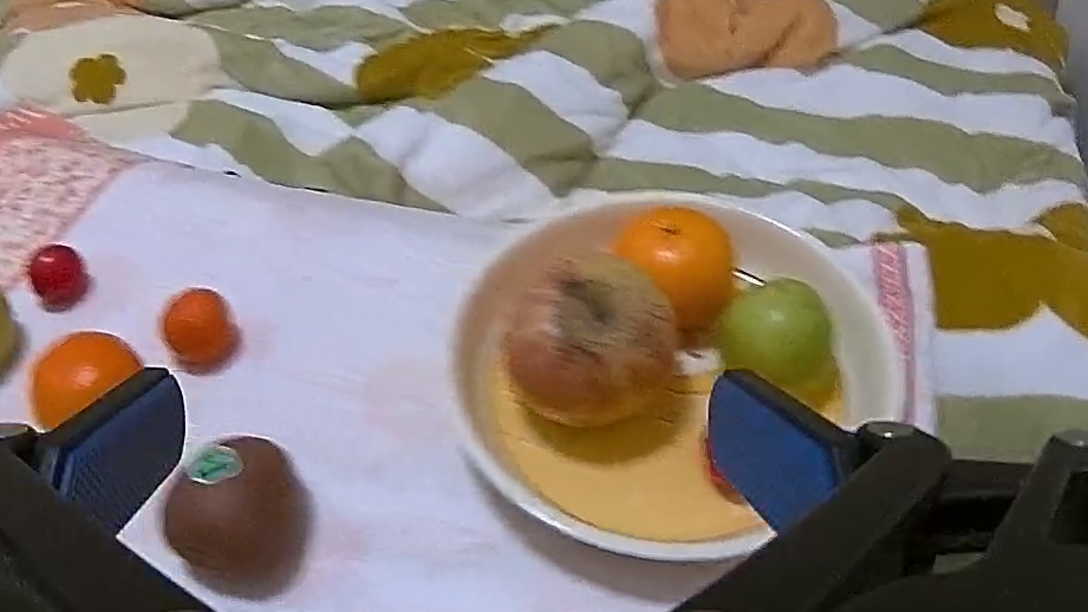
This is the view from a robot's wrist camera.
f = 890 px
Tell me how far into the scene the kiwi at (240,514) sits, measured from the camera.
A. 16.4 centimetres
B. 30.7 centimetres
B. 30.7 centimetres
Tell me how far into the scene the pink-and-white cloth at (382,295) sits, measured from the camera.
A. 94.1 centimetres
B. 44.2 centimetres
B. 44.2 centimetres
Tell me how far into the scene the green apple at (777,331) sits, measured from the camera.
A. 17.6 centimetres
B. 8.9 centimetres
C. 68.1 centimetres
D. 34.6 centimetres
D. 34.6 centimetres
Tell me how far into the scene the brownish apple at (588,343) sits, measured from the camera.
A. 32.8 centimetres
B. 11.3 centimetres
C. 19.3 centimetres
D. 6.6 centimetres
A. 32.8 centimetres
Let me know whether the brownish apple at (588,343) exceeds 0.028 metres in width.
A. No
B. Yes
B. Yes
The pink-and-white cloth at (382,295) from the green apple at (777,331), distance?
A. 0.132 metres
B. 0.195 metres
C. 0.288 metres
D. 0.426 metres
B. 0.195 metres
